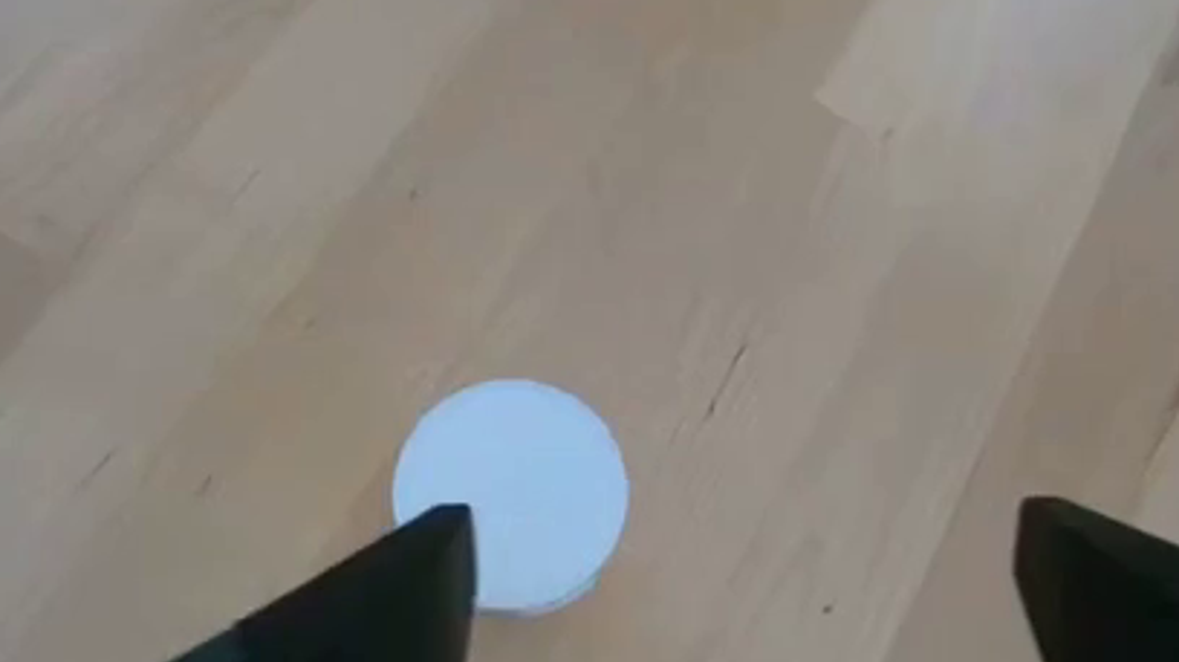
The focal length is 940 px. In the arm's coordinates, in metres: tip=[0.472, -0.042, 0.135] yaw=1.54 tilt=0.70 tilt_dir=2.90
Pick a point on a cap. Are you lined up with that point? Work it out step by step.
Cap: pixel (510, 492)
Going straight down, the gripper lands at: (612, 638)
Offset right in the picture: about -0.029 m
Offset up in the picture: about 0.022 m
Picture right, in the arm's axes = (cos(yaw), sin(yaw)) = (cos(1.54), sin(1.54)) = (0.031, 1.000)
Picture up, in the arm's axes = (-sin(yaw), cos(yaw)) = (-1.000, 0.031)
Move = offset right * picture right + offset up * picture up = -0.029 * (0.031, 1.000) + 0.022 * (-1.000, 0.031) = (-0.023, -0.028) m
Target = tip + move = (0.472, -0.042) + (-0.023, -0.028) = (0.449, -0.070) m
Length of the move = sqrt((-0.023)^2 + (-0.028)^2) = 0.036 m
Lined up (within 0.02 m)? 0.036 >= 0.02, so no
